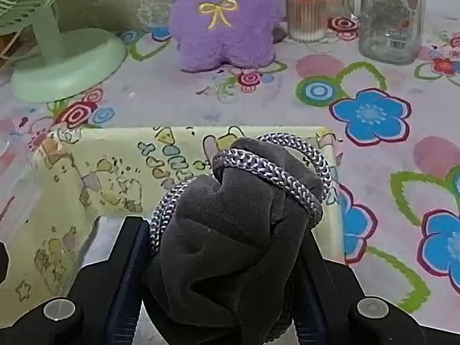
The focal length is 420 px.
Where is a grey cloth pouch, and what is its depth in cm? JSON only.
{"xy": [219, 273], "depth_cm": 8.6}
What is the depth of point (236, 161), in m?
0.10
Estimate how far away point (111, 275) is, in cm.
9.0
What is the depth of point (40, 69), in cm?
53.6
